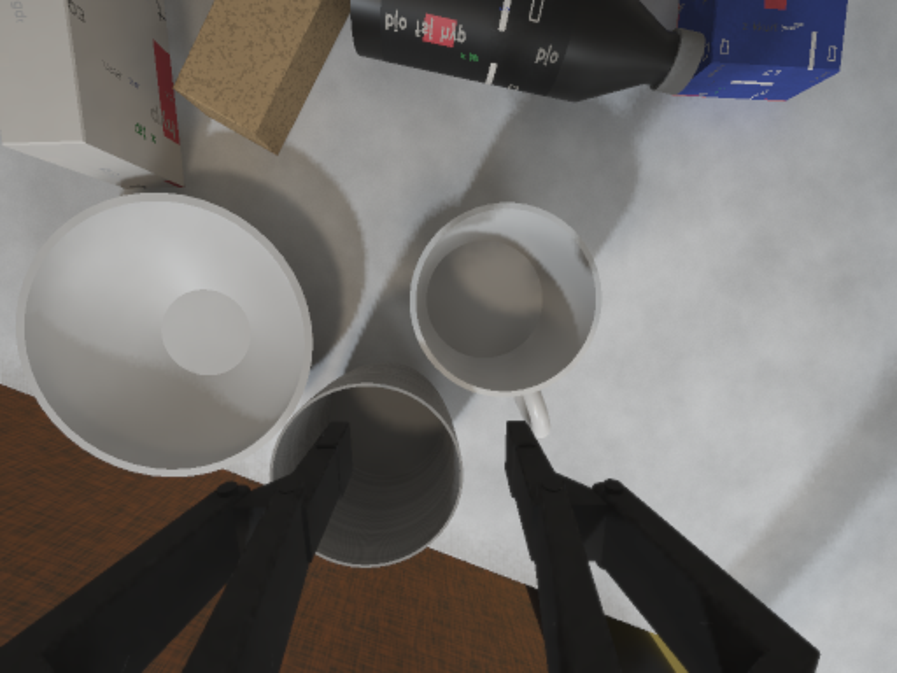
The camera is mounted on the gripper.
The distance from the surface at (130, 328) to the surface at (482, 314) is 22 centimetres.
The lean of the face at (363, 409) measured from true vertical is 90°.
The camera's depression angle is 83°.
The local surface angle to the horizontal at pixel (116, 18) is 90°.
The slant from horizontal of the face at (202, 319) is 0°.
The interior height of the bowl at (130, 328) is 4 centimetres.
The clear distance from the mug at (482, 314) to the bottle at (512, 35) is 8 centimetres.
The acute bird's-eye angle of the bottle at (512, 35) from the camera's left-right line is 10°.
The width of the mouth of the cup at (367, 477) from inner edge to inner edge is 8 centimetres.
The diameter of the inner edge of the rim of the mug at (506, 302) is 9 centimetres.
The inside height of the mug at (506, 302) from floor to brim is 7 centimetres.
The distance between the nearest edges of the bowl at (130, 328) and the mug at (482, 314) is 6 centimetres.
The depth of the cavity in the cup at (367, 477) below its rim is 8 centimetres.
